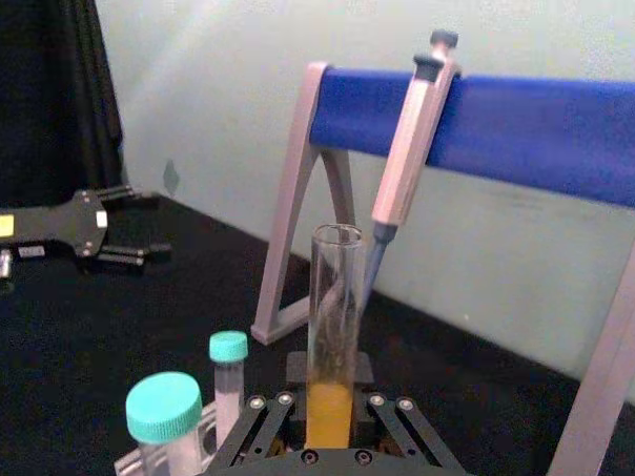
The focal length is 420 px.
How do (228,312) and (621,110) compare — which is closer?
(621,110)

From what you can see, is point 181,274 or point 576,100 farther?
point 181,274

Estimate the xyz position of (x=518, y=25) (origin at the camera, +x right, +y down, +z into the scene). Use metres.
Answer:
(0.174, -0.183, 0.356)

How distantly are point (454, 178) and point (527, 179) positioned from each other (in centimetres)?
16.8

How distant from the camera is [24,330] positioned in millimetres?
430

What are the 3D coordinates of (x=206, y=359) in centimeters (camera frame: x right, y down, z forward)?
(-10.8, 11.9, 40.1)

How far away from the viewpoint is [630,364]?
231mm

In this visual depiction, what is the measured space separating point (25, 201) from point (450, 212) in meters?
0.89

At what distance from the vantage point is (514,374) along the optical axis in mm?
400

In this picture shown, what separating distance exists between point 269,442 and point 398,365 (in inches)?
12.29

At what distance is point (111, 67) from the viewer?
87.8 centimetres

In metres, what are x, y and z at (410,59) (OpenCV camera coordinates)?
(0.097, -0.187, 0.430)

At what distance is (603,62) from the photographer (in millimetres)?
324

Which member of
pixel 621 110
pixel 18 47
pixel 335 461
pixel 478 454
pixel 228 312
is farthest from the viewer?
pixel 18 47

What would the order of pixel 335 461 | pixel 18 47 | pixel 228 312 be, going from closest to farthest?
pixel 335 461 < pixel 228 312 < pixel 18 47

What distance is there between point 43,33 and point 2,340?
2.337ft

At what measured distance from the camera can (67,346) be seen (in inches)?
16.11

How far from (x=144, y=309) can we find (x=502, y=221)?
40.1cm

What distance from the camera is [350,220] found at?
47.1cm

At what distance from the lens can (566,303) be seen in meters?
0.39

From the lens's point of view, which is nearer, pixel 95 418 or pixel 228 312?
pixel 95 418

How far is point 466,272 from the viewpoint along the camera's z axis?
45.1cm

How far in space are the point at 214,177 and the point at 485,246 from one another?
482mm
